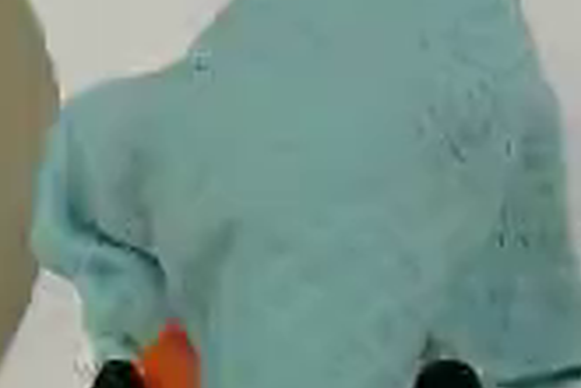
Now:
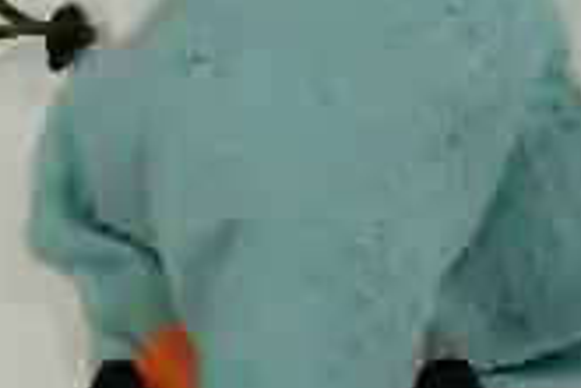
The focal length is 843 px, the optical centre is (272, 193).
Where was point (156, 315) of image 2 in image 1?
moved
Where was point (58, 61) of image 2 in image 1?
out of view
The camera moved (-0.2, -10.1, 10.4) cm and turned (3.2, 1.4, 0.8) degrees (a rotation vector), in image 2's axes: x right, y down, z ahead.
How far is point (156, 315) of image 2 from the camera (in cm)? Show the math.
In image 1: it moved, so can't triangulate
Depth: about 13.9 cm
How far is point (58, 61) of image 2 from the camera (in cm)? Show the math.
In image 1: out of view, so can't triangulate
Depth: about 22.6 cm
